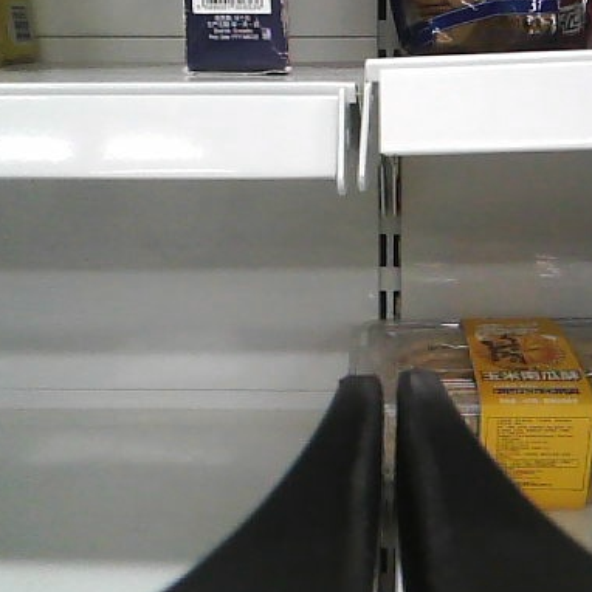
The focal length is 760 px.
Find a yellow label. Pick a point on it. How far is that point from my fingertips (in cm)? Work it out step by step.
Where the fingertips would meet: pixel (390, 432), depth ≈ 12.0 cm
Yellow label: pixel (535, 391), depth ≈ 49.7 cm
Ahead = object depth - fingertip depth = 49.7 - 12.0 = 37.7 cm
Right of the fingertips ≈ 9.4 cm
Down from the fingertips ≈ 6.7 cm
Total distance = √(ahead² + right² + down²) = √(37.7² + 9.4² + 6.7²) = 39.4 cm
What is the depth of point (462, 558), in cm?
6.9
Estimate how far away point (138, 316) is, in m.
0.66
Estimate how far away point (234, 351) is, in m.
0.66
